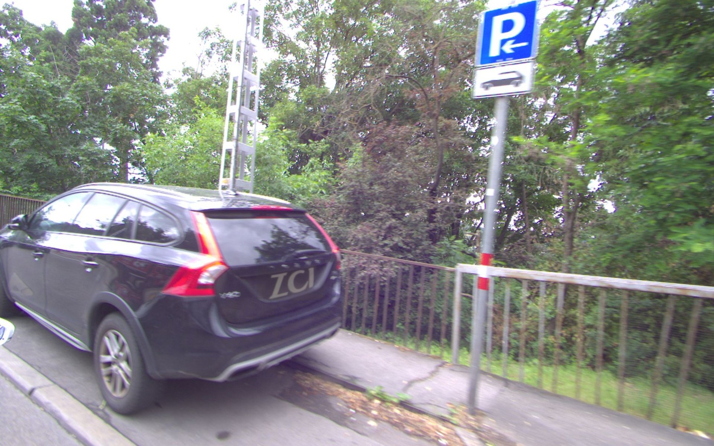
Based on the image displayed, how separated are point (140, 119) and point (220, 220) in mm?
16181

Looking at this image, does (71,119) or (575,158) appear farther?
(71,119)

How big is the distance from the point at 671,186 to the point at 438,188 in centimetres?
468

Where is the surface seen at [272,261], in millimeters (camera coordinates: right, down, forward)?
(-586, 188, 2490)

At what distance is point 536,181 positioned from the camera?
14640 millimetres

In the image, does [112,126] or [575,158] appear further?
[112,126]

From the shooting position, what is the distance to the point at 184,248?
93.8 inches

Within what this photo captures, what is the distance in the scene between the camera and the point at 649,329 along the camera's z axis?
7025 millimetres

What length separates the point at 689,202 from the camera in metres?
4.55

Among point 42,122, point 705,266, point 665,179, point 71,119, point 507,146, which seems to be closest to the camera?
point 507,146

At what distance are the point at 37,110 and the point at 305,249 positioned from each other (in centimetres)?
1633

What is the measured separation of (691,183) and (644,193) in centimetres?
49

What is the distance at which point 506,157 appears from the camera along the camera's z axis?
2797mm

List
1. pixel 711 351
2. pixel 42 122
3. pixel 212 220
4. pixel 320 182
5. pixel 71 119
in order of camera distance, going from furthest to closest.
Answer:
pixel 71 119, pixel 42 122, pixel 320 182, pixel 711 351, pixel 212 220

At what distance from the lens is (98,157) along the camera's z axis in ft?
43.7

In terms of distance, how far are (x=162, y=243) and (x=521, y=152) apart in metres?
4.31

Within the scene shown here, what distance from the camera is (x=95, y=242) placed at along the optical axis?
2.78 m

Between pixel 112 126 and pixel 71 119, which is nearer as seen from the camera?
pixel 112 126

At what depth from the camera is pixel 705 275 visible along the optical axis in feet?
23.8

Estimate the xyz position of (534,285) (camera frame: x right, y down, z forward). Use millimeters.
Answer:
(4387, 1272, 9135)

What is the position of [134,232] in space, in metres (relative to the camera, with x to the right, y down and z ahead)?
(-1.63, 0.00, 2.67)

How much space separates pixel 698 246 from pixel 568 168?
149 cm

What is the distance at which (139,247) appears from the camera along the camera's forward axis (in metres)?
2.49
